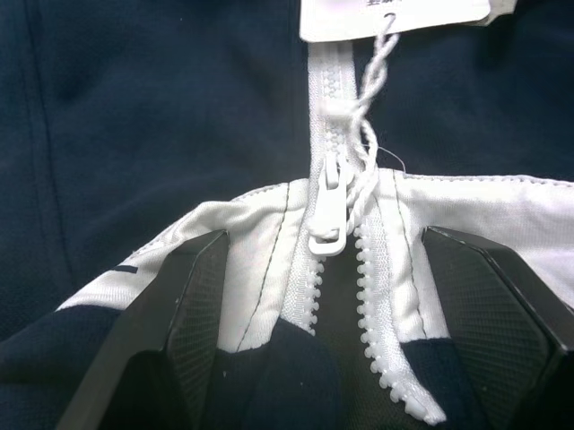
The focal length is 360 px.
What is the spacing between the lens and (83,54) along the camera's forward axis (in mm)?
127

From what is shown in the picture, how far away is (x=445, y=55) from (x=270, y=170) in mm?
66

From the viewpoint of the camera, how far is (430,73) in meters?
0.109

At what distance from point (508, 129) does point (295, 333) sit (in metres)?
0.087

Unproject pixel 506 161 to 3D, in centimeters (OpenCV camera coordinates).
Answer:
(6.4, -1.6, 10.2)

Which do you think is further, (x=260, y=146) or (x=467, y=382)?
(x=260, y=146)

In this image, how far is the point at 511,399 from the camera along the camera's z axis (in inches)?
2.53

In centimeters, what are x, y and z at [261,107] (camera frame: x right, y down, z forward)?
(-0.8, -3.6, 11.5)

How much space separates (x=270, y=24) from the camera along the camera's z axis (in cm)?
12.3

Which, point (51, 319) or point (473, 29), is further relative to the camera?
point (473, 29)

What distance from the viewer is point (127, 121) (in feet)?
0.379

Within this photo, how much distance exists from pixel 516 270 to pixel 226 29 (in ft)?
0.385

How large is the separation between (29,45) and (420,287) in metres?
0.162

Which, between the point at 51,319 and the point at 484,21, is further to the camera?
the point at 484,21

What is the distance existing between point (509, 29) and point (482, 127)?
0.036m

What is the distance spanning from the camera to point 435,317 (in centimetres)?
9.0

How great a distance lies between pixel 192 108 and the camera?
0.380 ft

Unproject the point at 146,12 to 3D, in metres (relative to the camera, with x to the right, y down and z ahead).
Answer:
(-0.052, -0.075, 0.129)

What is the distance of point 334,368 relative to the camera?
0.085 m

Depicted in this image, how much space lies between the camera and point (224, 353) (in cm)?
8.9

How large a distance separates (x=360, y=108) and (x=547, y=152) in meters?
0.056
